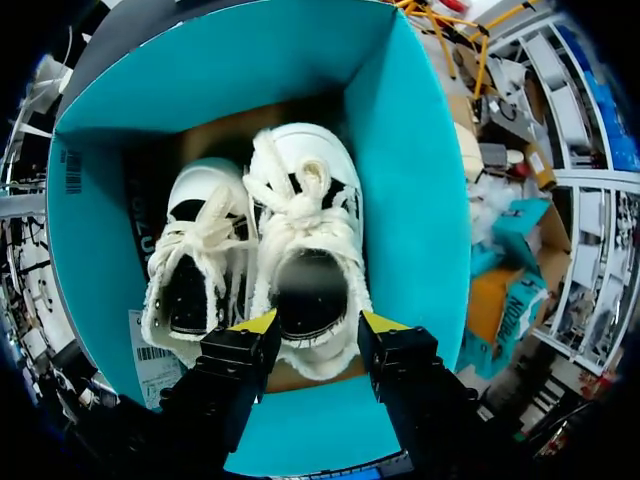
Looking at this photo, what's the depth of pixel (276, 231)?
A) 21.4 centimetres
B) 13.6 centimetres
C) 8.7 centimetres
B) 13.6 centimetres
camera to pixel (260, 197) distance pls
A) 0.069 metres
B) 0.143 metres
B) 0.143 metres
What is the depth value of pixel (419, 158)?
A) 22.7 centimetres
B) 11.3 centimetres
B) 11.3 centimetres
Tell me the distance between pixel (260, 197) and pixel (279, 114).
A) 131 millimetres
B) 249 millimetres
A) 131 millimetres
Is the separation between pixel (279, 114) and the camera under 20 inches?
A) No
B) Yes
B) Yes
